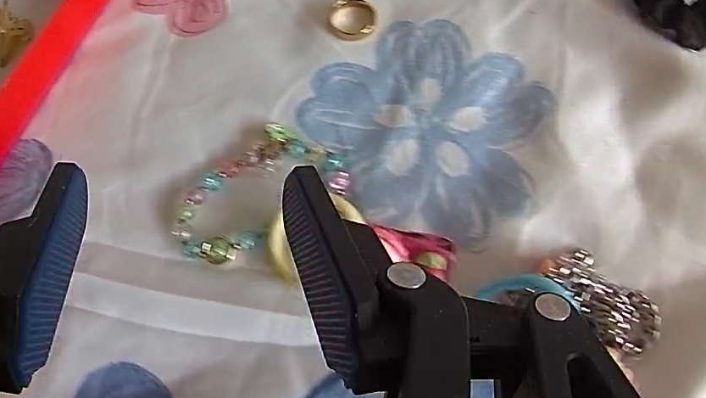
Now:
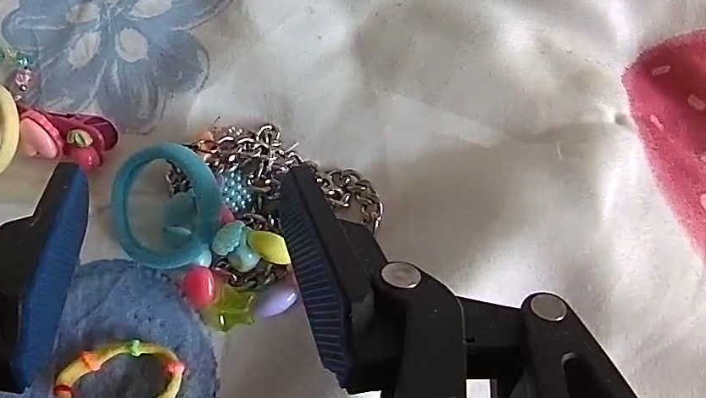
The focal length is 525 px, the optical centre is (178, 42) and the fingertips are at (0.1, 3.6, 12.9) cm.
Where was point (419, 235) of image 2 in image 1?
[681, 344]
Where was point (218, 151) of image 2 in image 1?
[562, 280]
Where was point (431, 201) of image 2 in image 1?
[688, 317]
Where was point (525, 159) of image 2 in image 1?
out of view
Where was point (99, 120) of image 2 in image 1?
[443, 240]
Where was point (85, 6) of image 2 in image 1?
[395, 108]
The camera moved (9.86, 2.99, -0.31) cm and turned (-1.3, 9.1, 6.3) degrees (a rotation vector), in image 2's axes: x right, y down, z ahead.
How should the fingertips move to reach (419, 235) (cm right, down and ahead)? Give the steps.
Match in image 1: (681, 344)
Lens distortion: too large to triangulate
Depth by eye ≈ 11.8 cm
Right of the camera ≈ 6.2 cm
Down from the camera ≈ 5.0 cm
From the fingertips = (right, down, depth) − fingertips = (6.2, 5.0, 11.8) − (0.1, 3.6, 12.9) = (6.1, 1.4, -1.1) cm
Between the fingers? no
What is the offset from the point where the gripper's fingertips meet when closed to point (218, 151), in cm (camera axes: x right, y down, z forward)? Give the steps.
Match in image 1: (562, 280)
Lens distortion: too large to triangulate
Depth by eye ≈ 14.9 cm
Right of the camera = (x − centre x) × depth ÷ focal length = (218 − 178) × 14.9 ÷ 525 = 1.1 cm
Down from the camera = (y − centre y) × depth ÷ focal length = (151 − 42) × 14.9 ÷ 525 = 3.1 cm
From the fingertips = (right, down, depth) − fingertips = (1.1, 3.1, 14.9) − (0.1, 3.6, 12.9) = (1.0, -0.5, 2.0) cm
Between the fingers? no
